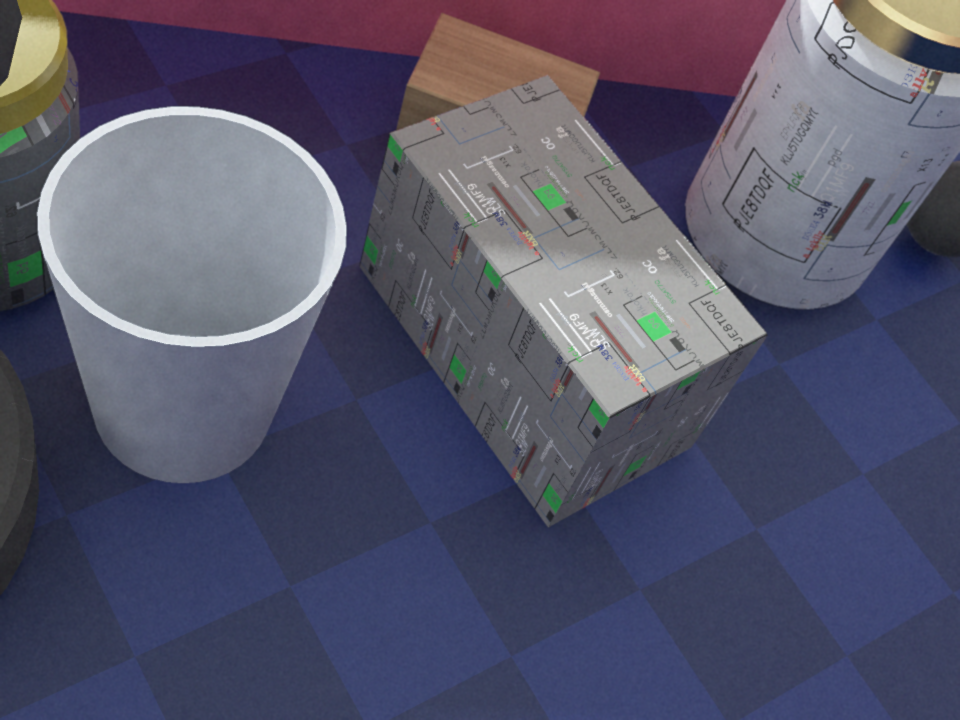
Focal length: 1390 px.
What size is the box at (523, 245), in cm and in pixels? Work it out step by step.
True size ≈ 14.7 cm
Edge pixels: (431, 118), (675, 455)
Size in pixels = sqrt((675 - 431)^2 + (455 - 118)^2) = 416 px
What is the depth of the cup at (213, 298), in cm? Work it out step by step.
True size ≈ 11.6 cm
Edge pixels: (156, 109), (258, 446)
Size in pixels = sqrt((258 - 156)^2 + (446 - 109)^2) = 352 px
Distance = focal length * true size / size in pixels = 1390 * 11.6 / 352 = 45.8 cm
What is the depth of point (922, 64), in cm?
44.6
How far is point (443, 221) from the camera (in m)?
0.456
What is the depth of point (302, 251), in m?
0.432
